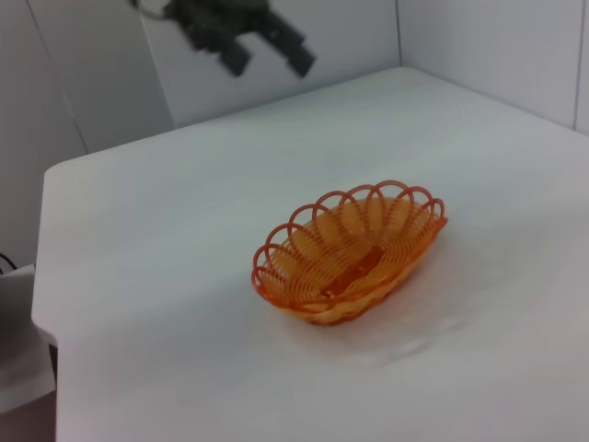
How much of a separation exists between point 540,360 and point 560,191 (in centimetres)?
21.9

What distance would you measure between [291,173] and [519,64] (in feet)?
1.00

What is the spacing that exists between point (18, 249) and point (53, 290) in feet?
1.96

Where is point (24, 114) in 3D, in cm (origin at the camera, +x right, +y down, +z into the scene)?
(-46.5, -18.1, 94.6)

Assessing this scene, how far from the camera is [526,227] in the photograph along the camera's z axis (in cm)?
47.8

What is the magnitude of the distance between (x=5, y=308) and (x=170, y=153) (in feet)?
0.94

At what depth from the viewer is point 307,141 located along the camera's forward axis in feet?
2.41

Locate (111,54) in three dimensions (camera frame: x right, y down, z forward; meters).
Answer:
(-0.306, -0.272, 0.912)

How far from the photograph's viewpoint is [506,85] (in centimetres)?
71.3

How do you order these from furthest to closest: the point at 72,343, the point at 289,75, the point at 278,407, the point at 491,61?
the point at 289,75 > the point at 491,61 > the point at 72,343 > the point at 278,407

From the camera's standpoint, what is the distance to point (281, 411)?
355 mm

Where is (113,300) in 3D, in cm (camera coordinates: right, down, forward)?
(-16.6, 7.0, 49.8)

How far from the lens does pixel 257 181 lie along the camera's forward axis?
0.66 m

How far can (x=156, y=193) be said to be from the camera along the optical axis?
0.68m

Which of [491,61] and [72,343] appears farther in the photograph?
[491,61]

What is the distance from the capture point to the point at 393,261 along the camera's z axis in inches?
17.68

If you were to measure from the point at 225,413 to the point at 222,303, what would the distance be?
118 millimetres

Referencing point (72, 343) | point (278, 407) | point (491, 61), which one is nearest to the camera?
point (278, 407)

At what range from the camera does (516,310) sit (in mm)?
395

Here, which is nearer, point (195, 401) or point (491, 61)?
point (195, 401)

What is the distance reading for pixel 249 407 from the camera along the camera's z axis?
36.2 cm

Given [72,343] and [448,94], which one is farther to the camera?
[448,94]

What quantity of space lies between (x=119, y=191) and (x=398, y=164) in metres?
0.35
